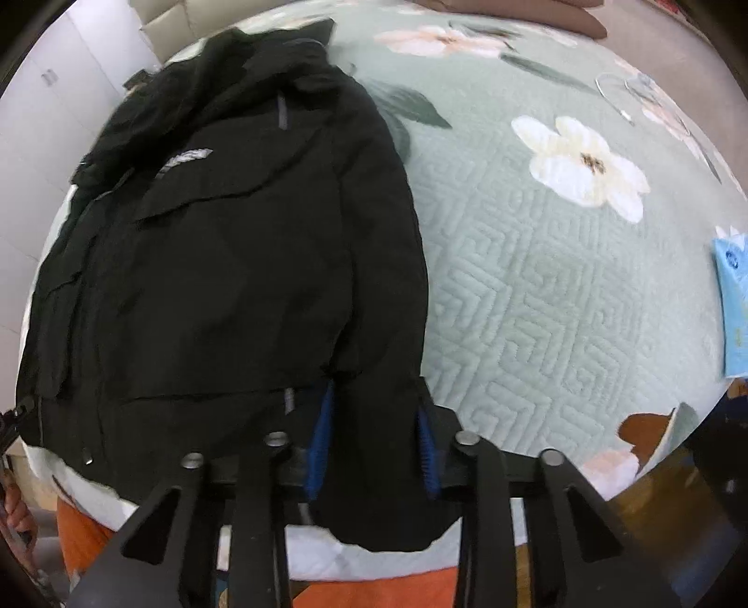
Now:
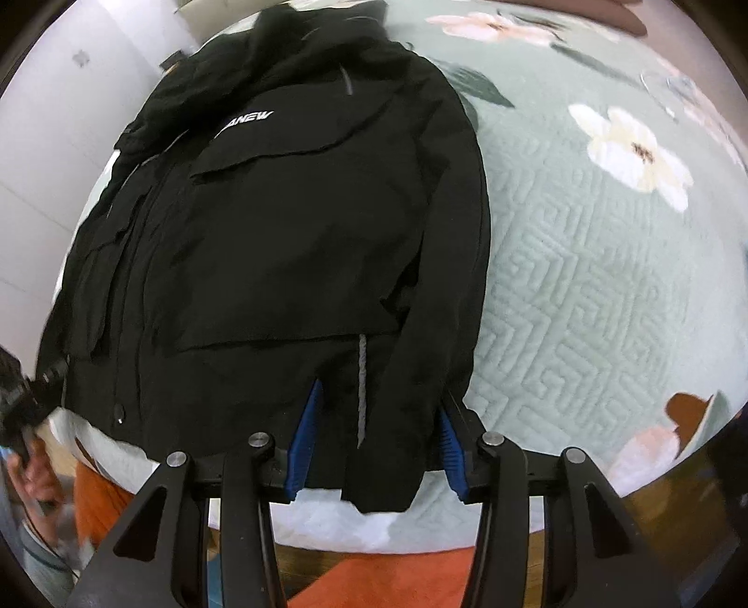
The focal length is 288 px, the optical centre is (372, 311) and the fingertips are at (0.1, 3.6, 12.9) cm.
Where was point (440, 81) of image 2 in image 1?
[369, 112]
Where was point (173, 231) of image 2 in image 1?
[117, 283]
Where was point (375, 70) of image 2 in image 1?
[309, 100]
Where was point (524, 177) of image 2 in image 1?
[456, 205]
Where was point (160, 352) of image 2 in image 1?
[116, 397]
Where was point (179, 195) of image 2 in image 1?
[123, 242]
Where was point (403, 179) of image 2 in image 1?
[329, 220]
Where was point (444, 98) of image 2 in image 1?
[370, 134]
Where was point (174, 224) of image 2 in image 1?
[117, 275]
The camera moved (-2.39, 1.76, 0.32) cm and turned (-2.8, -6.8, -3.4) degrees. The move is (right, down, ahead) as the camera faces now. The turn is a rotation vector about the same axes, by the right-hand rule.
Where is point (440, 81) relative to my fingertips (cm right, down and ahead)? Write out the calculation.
In image 1: (369, 112)
Lens distortion: too large to triangulate
Depth by eye ~ 16.0 cm
Right of the camera ~ 5.1 cm
Down from the camera ~ -17.3 cm
From the fingertips = (right, down, depth) - fingertips = (5.1, -17.3, 16.0) - (0.1, 3.6, 12.9) = (5.0, -20.9, 3.1) cm
If I closed now, would that point be between the fingertips? no
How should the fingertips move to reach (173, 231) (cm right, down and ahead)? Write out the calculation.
In image 1: (117, 283)
Lens distortion: too large to triangulate
Depth by eye ~ 16.9 cm
Right of the camera ~ -14.7 cm
Down from the camera ~ -5.9 cm
From the fingertips = (right, down, depth) - fingertips = (-14.7, -5.9, 16.9) - (0.1, 3.6, 12.9) = (-14.8, -9.5, 4.0) cm
If I closed now, would that point be between the fingertips? no
